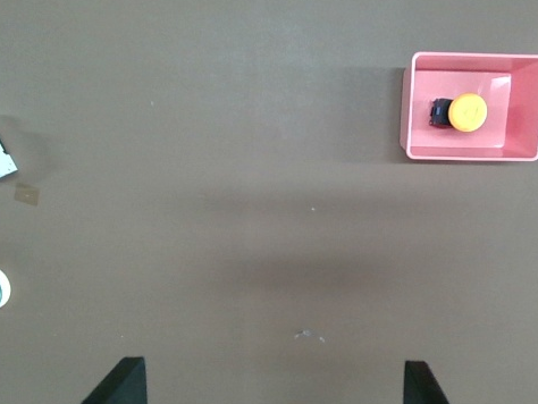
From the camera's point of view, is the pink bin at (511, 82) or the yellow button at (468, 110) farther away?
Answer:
The pink bin
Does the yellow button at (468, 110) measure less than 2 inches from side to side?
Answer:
Yes
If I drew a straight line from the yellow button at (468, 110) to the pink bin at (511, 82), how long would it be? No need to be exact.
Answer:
About 4 inches
